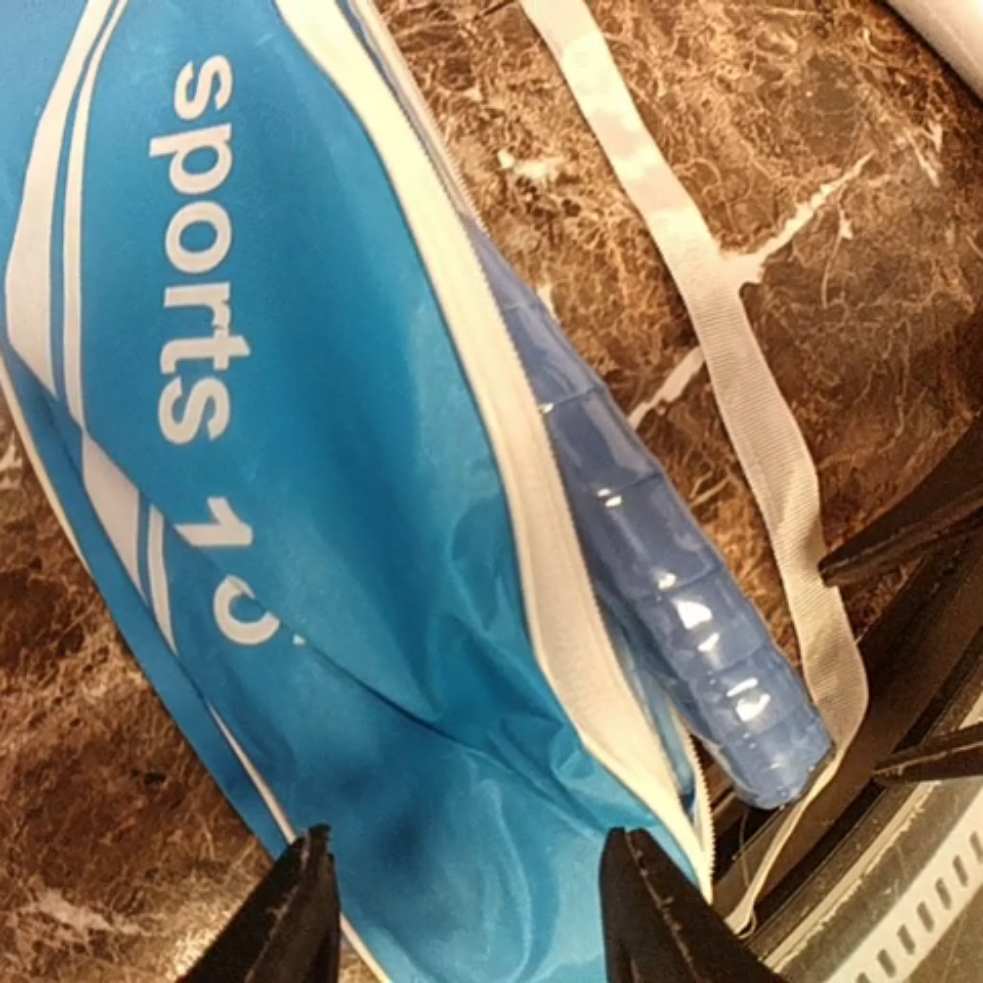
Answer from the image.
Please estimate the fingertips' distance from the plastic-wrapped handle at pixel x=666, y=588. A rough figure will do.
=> ~7 cm.
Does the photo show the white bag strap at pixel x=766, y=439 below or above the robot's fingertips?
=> Above.
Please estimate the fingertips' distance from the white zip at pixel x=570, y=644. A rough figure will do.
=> ~5 cm.
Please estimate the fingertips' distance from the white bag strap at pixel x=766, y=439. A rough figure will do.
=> ~14 cm.
